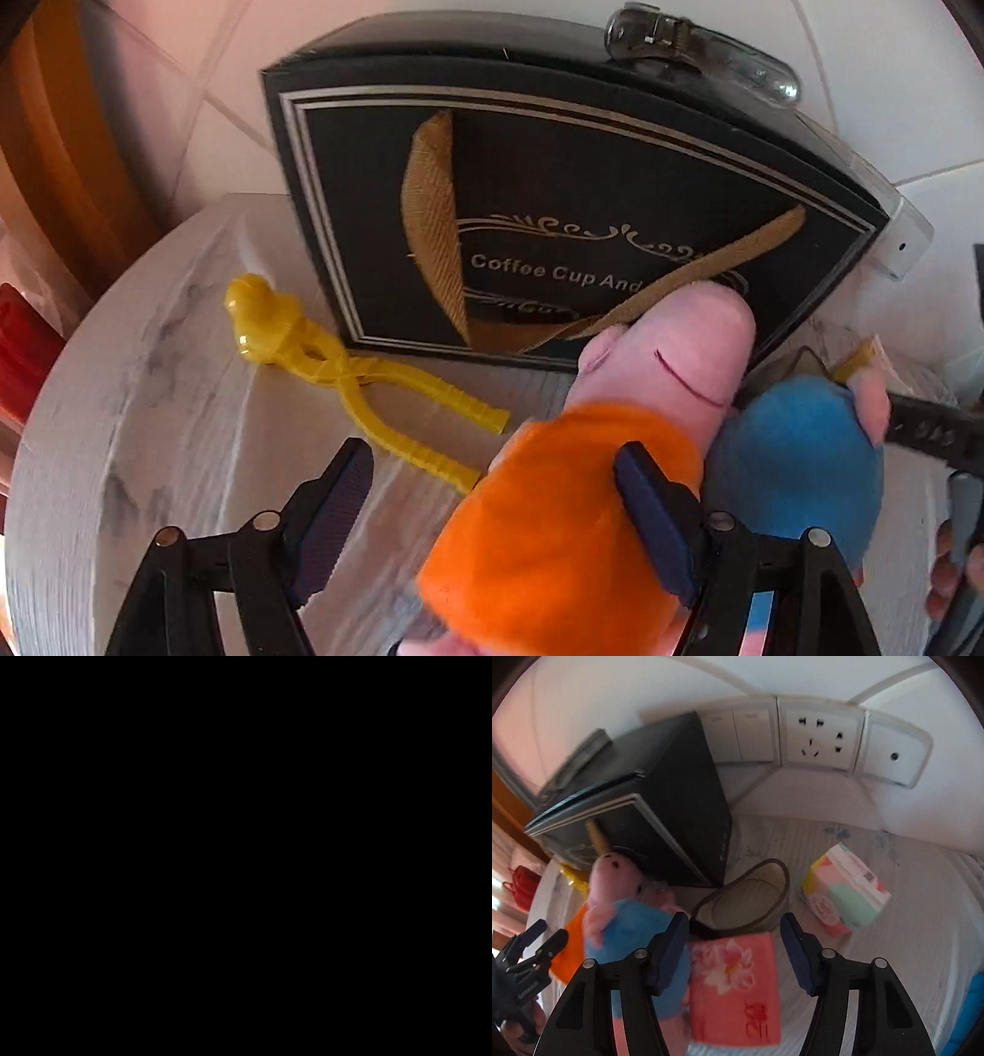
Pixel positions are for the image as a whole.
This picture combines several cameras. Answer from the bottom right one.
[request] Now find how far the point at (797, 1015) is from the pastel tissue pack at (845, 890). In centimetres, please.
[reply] About 14.6 cm.
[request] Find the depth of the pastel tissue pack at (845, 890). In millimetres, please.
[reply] 129 mm, roughly.
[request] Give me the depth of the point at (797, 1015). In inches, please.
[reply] Approximately 5.9 in.
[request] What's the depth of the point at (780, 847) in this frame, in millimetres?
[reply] Depth: 244 mm.
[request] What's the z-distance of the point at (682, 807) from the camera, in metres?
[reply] Roughly 0.136 m from the viewpoint.
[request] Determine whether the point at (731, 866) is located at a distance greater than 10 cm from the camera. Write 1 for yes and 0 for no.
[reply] 1
